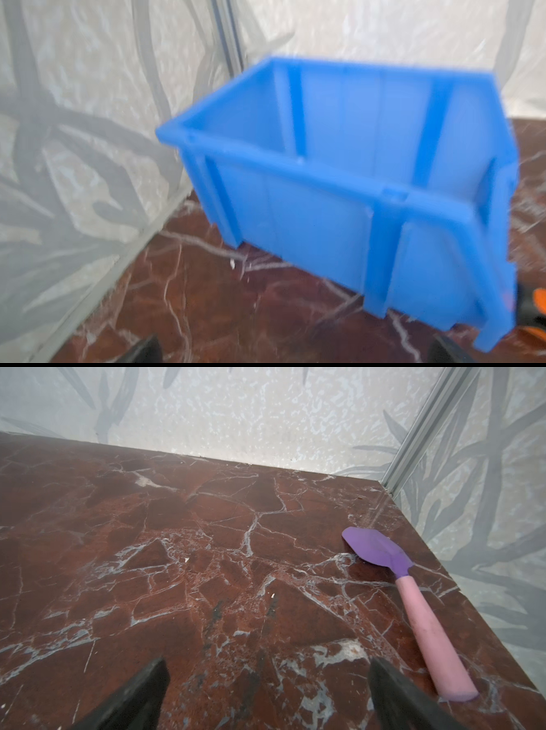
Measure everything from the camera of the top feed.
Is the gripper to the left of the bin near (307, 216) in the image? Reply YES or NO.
YES.
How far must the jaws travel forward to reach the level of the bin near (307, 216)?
9.7 cm.
